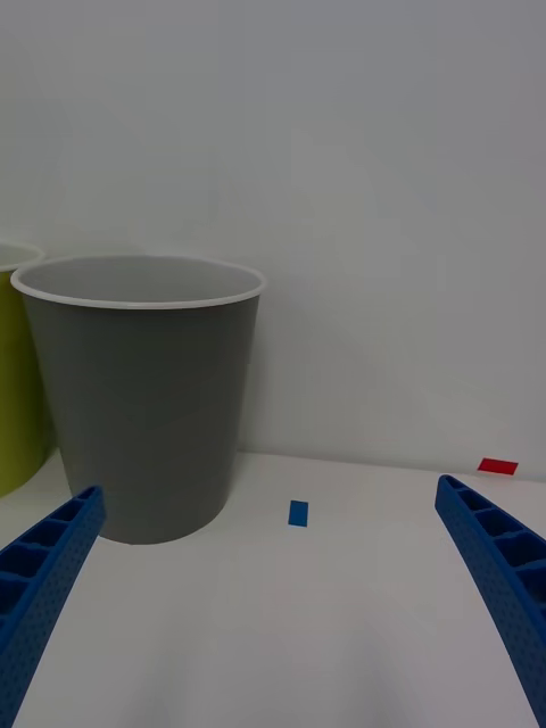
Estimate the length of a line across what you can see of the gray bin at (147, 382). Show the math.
True size: about 28.9 cm
Edges: (138, 256), (138, 543)
Size in pixels = 543 - 256 = 287 px
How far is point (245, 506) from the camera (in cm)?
46.9
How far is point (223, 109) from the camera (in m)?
0.431
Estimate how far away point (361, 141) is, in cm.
43.3
